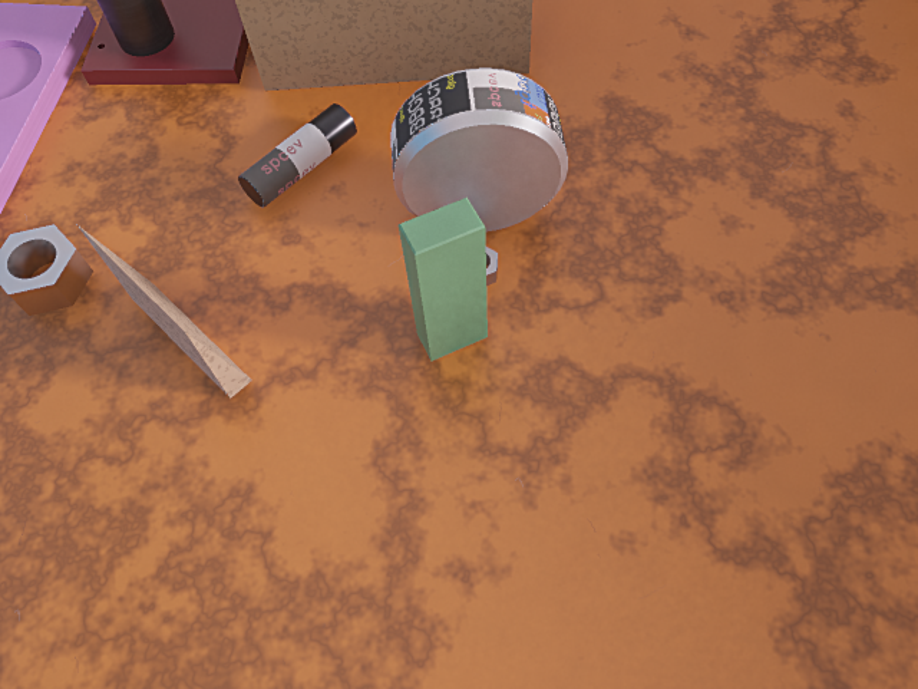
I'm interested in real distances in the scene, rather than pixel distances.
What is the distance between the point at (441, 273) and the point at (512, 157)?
7.9 cm

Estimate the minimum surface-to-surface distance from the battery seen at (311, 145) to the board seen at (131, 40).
7.0 cm

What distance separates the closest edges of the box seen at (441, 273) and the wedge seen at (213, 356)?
8.3 cm

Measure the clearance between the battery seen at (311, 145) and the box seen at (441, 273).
11.5 cm

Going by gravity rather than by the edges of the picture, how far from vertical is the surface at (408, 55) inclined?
0 deg

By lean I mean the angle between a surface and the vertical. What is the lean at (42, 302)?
0 deg

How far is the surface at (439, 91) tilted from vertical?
67 deg

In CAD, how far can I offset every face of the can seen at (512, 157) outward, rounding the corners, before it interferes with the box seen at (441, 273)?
4.6 cm

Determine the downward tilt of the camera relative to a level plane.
61 deg

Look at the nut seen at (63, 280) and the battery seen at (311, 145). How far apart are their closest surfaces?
8.9 cm

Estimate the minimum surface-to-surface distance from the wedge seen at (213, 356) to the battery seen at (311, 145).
7.0 cm

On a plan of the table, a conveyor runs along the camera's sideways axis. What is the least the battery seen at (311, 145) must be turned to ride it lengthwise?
48 deg

